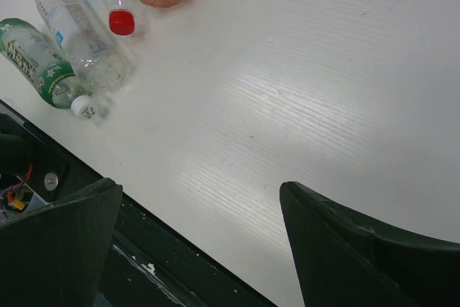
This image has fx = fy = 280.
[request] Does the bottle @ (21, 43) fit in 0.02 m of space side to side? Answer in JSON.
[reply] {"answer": false}
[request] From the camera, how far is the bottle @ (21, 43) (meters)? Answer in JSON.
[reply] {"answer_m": 0.399}
